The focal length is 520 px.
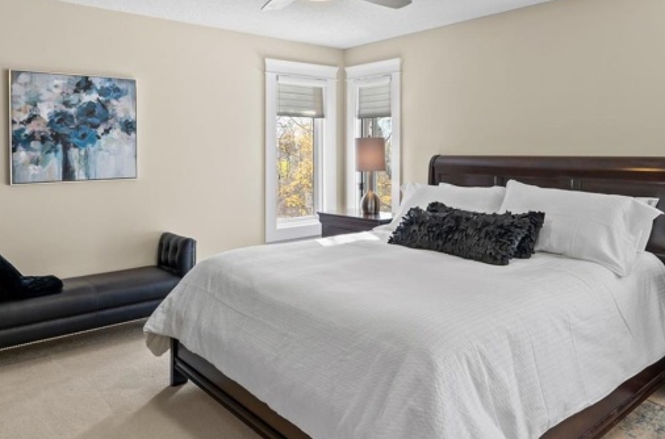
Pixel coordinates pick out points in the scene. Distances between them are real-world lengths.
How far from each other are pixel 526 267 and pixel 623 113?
154cm

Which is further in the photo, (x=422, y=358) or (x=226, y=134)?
(x=226, y=134)

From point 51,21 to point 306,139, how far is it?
2.50 meters

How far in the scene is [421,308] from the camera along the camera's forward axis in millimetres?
2098

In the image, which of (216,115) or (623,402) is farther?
(216,115)

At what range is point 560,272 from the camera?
254 cm

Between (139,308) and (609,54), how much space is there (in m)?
3.93

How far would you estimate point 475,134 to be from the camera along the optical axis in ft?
14.6

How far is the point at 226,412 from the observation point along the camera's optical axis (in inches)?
122

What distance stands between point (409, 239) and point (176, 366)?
1.59m

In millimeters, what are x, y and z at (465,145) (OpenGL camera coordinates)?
(1216, 673, -4542)

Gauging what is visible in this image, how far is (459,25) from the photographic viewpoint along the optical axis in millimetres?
4486

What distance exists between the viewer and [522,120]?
13.2ft

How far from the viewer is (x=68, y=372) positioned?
12.5ft

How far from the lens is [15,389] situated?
3.59 metres

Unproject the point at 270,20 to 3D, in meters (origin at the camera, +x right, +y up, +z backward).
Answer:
(-0.53, 1.77, -4.64)

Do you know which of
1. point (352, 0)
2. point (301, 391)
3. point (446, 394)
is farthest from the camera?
point (352, 0)

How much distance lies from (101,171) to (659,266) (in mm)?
4202

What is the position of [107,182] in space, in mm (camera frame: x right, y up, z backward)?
(-1794, 331, -4651)

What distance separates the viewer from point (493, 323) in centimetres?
197

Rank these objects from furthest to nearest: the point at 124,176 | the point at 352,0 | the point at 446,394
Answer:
the point at 124,176, the point at 352,0, the point at 446,394

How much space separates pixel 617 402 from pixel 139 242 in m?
3.92

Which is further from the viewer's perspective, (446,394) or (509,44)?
(509,44)
